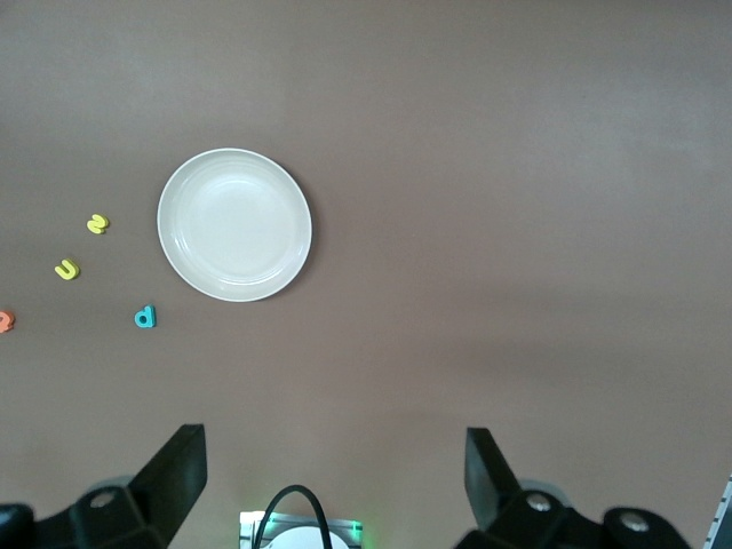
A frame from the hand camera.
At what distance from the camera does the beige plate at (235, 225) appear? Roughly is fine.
~59 centimeters
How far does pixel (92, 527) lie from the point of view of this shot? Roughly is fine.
~10 centimeters
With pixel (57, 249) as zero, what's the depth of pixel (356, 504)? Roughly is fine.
~10 centimeters
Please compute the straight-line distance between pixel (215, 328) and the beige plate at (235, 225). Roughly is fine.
~15 centimeters
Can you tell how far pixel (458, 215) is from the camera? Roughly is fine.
~59 centimeters
